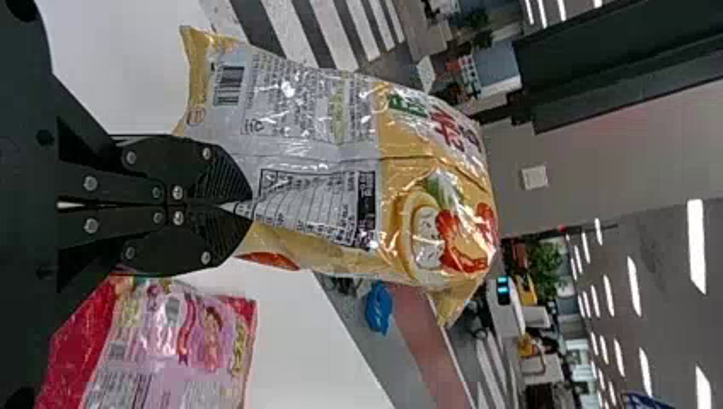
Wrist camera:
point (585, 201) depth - 2.0 m
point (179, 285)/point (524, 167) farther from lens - point (524, 167)
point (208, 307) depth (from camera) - 0.4 m
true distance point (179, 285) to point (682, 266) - 5.8 m
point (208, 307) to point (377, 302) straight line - 2.1 m
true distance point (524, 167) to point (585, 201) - 0.4 m
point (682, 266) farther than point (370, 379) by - 3.7 m
